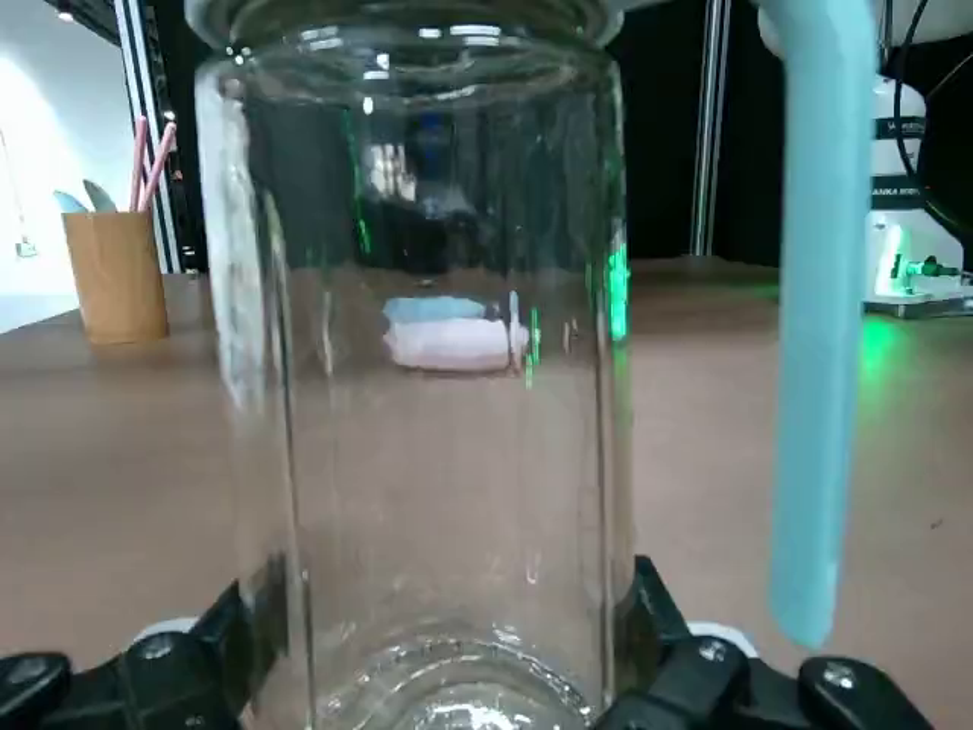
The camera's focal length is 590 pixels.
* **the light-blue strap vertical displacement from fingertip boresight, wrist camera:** 104 millimeters up
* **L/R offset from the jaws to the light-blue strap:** 55 millimeters to the right
